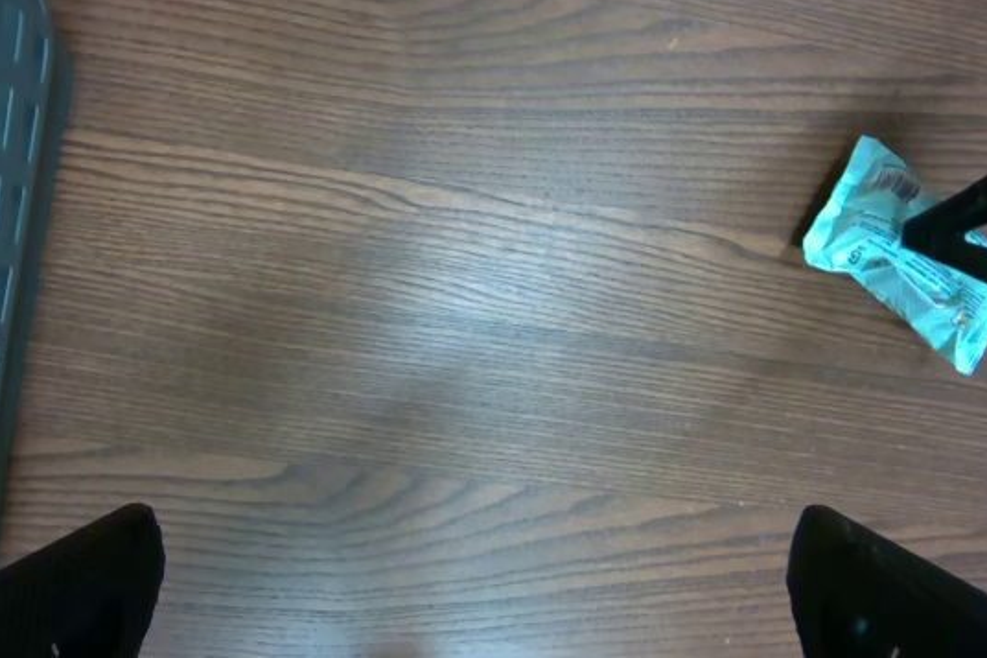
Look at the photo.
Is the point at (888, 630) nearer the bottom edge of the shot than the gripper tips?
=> yes
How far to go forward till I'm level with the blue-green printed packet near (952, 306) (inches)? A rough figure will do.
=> 9 in
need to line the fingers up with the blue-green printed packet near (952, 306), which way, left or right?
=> right
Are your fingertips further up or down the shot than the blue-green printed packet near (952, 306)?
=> down
